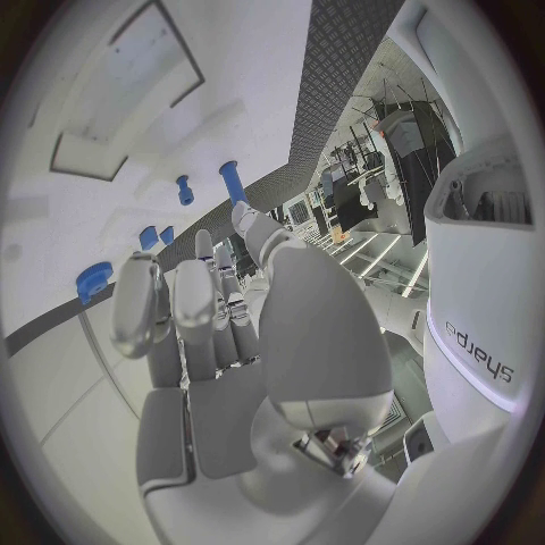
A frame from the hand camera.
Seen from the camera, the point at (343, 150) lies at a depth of 181cm.
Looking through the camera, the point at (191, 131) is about 8cm away.
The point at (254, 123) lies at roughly 11cm from the camera.
